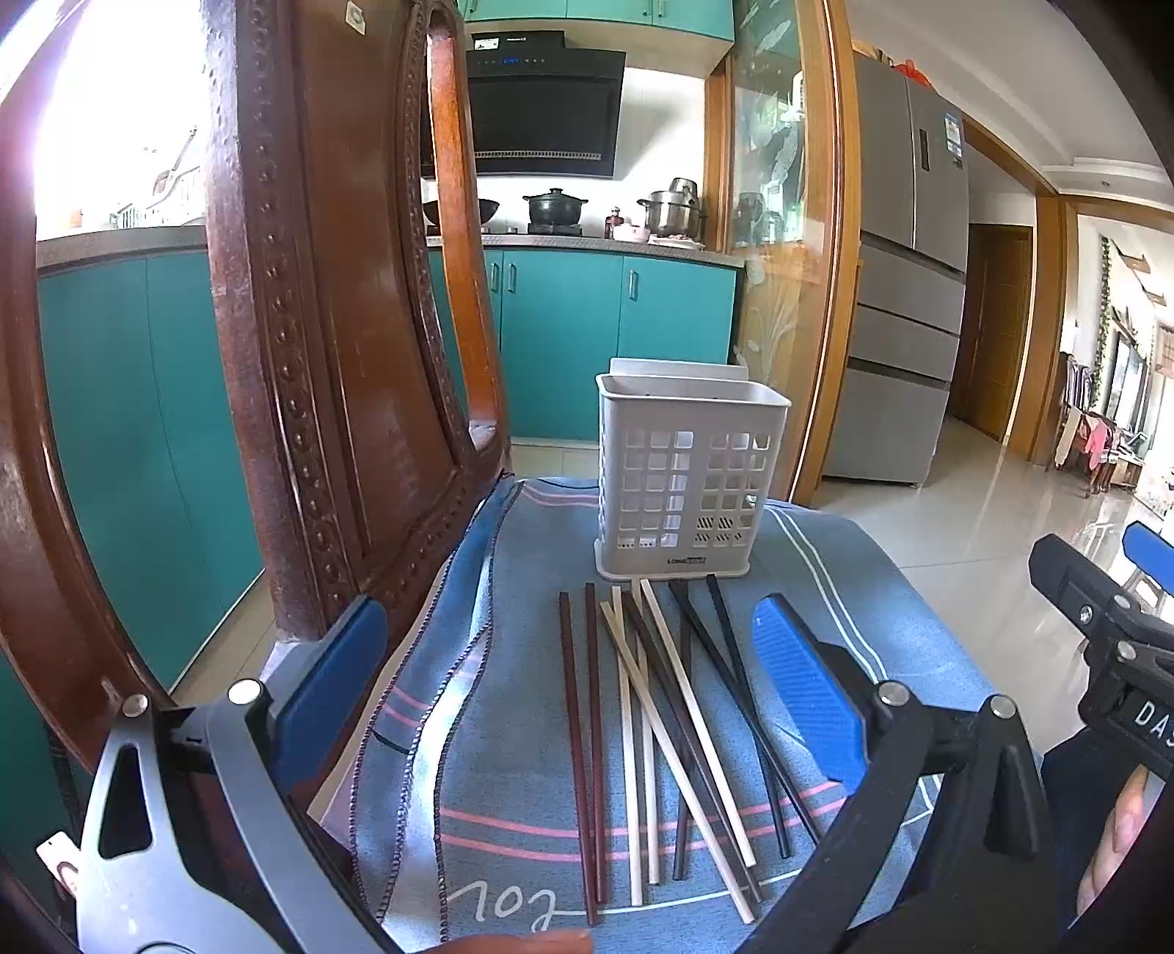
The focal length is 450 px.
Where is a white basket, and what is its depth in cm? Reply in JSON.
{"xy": [687, 448], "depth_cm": 31.3}
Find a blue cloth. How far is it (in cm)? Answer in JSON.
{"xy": [475, 707], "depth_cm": 23.2}
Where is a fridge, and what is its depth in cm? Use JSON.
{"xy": [882, 372], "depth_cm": 138.2}
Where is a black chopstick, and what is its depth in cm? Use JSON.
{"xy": [679, 591], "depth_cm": 34.2}
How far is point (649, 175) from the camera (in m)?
1.688
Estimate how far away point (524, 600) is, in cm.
32.3
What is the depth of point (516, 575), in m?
0.343
